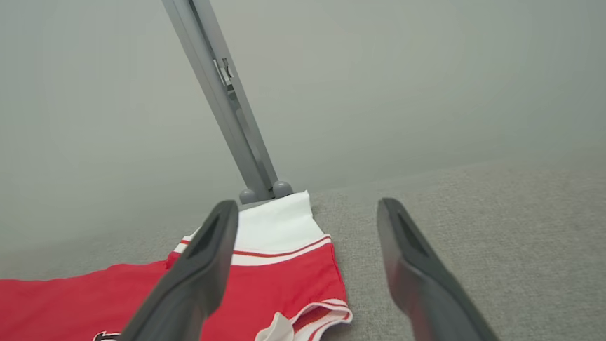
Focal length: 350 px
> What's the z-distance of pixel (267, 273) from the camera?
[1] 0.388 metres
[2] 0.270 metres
2
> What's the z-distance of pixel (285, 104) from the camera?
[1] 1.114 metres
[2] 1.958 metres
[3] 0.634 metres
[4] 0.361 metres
3
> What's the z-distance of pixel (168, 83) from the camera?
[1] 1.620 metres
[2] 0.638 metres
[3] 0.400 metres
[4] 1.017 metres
2
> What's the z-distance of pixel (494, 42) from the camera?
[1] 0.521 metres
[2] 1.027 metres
1
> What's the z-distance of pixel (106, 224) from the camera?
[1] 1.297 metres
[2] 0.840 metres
2
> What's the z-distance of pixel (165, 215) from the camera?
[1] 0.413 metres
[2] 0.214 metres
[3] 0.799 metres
3
